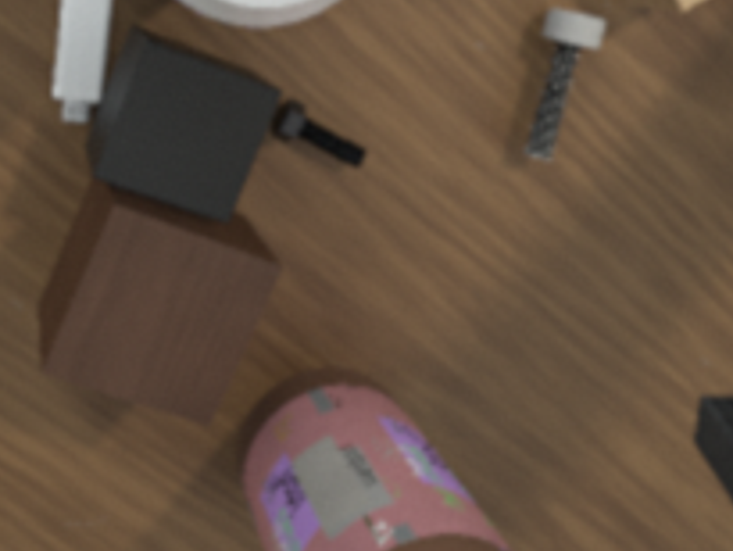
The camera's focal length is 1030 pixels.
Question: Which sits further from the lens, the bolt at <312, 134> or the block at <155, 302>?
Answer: bolt

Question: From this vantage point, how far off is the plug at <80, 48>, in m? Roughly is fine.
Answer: 0.31

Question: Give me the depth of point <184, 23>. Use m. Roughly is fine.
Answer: 0.32

